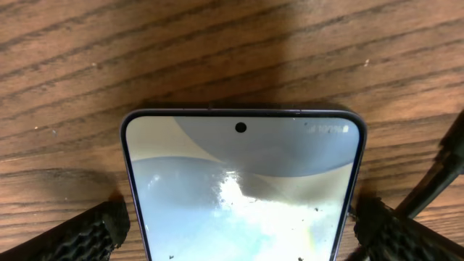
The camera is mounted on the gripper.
1. how do i move the hand so it points straight at the phone, left/right and up/down
a: 4 millimeters right, 26 millimeters up
b: 4 millimeters right, 26 millimeters down
a
